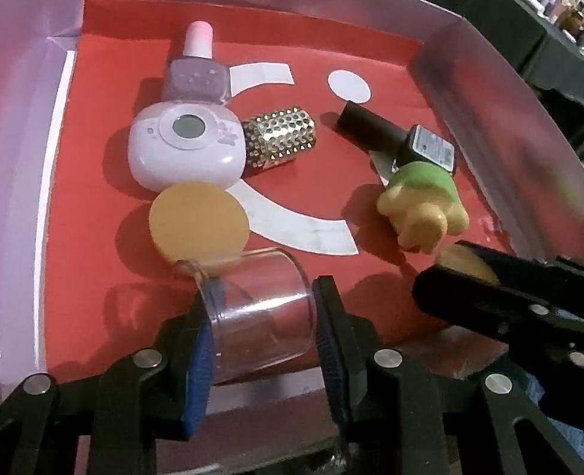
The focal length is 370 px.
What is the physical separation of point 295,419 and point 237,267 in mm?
60

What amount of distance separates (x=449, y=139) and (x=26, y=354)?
11.04 inches

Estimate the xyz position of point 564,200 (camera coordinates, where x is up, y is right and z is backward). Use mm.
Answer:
(18, 183, -198)

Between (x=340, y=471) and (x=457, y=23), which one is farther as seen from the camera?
(x=457, y=23)

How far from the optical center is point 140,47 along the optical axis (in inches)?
7.40

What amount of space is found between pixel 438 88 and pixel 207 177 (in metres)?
0.237

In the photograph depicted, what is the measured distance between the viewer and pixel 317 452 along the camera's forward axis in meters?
0.107

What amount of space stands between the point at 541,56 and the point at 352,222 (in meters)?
1.178

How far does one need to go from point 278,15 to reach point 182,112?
0.386 ft

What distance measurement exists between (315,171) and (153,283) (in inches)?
4.01

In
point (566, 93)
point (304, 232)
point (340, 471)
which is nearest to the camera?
point (340, 471)

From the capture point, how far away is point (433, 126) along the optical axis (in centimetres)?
25.2

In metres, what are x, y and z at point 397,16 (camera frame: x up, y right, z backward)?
(0.163, 0.083, -0.236)

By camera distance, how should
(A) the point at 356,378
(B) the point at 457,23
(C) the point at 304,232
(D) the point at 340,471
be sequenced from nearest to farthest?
1. (A) the point at 356,378
2. (D) the point at 340,471
3. (C) the point at 304,232
4. (B) the point at 457,23

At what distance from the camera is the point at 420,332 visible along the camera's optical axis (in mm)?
163

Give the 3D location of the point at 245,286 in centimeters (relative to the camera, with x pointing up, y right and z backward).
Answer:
(-1.5, -1.4, -11.1)

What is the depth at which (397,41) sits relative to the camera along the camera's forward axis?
0.255 metres

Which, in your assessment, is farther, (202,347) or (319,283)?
(319,283)

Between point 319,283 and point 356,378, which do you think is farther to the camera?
point 319,283

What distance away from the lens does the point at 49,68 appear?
0.522 feet

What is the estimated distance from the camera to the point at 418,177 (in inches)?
6.73

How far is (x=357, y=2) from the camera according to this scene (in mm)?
218

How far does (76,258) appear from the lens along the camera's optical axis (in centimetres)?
12.3
